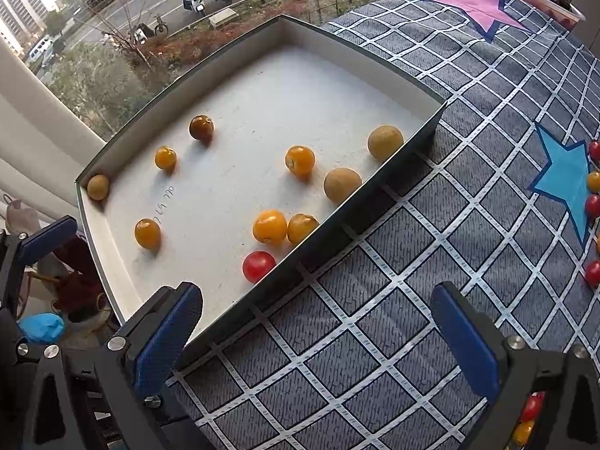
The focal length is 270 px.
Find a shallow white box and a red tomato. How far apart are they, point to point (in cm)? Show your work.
Shallow white box: pixel (216, 303), depth ≈ 17.5 cm
Red tomato: pixel (259, 266), depth ≈ 16.5 cm
Offset in the image plane ≈ 4.7 cm
Depth offset = 17.5 − 16.5 = 1.0 cm
Total distance = √(offset in the image plane² + depth offset²) = √(4.7² + 1.0²) = 4.8 cm
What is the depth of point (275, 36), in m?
0.264
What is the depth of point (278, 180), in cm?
20.6
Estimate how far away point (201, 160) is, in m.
0.222
